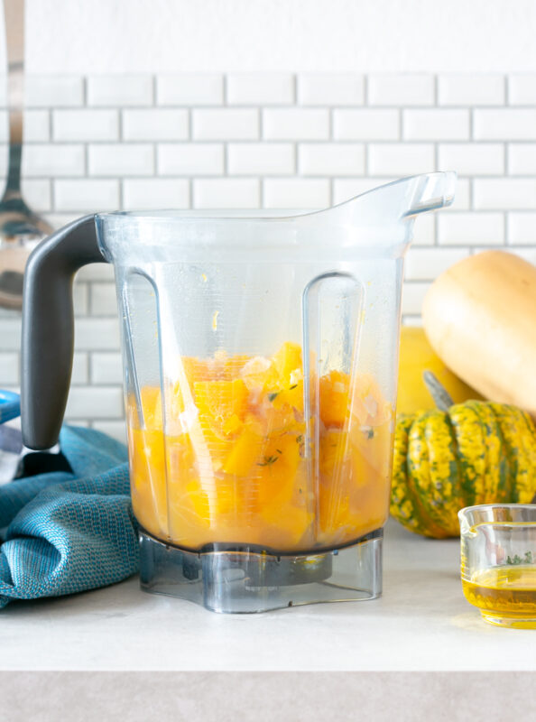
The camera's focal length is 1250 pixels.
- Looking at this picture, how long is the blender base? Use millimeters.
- 146mm
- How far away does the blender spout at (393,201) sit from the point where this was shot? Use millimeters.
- 736mm
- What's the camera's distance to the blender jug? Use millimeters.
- 732mm
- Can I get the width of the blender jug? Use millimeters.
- 238mm
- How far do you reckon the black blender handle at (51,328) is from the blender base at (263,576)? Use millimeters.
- 200mm
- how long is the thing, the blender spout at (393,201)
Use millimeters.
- 84mm
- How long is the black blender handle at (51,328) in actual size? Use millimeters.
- 139mm
